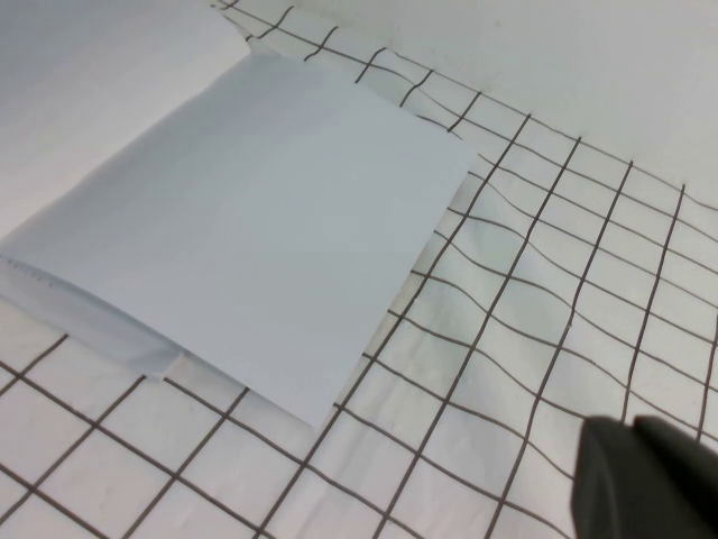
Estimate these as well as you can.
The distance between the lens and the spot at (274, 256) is 42.6 cm.
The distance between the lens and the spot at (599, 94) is 57.3 cm.
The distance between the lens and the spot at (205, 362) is 37.1 cm.
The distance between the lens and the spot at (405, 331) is 41.9 cm.
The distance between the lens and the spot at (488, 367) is 41.2 cm.
